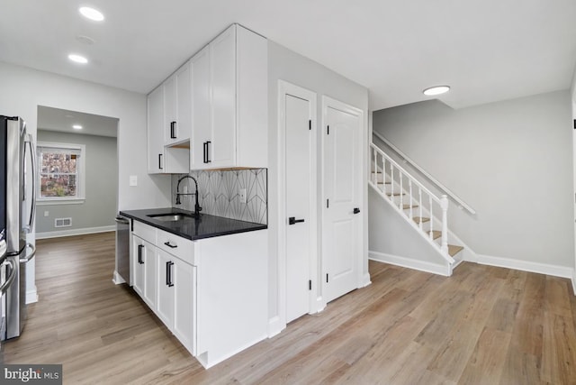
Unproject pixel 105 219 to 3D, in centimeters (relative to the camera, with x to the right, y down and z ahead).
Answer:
(-443, 66, 670)

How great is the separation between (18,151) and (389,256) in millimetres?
4305

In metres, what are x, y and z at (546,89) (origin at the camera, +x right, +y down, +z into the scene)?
(3.28, -1.30, 3.49)

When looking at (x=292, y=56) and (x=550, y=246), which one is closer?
(x=292, y=56)

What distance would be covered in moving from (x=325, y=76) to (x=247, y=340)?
7.93 ft

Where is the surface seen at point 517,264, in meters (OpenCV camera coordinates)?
(3.24, 1.02, 3.90)

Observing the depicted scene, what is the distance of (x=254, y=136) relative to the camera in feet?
6.85

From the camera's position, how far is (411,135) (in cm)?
477

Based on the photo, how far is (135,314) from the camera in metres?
2.54

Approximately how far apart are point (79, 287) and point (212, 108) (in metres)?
2.69

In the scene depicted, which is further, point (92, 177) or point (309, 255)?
point (92, 177)

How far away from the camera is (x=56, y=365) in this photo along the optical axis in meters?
1.84

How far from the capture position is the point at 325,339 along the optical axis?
215cm

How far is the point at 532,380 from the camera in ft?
5.61

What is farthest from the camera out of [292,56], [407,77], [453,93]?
[453,93]

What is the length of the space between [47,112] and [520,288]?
267 inches

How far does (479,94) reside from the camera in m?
3.61

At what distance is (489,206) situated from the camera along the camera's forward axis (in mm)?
4098

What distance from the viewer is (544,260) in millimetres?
3711

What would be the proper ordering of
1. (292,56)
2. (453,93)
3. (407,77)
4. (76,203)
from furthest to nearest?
(76,203), (453,93), (407,77), (292,56)

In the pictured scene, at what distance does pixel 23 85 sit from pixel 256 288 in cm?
305

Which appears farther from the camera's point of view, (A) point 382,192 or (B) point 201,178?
(A) point 382,192

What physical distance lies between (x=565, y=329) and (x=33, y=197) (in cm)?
466
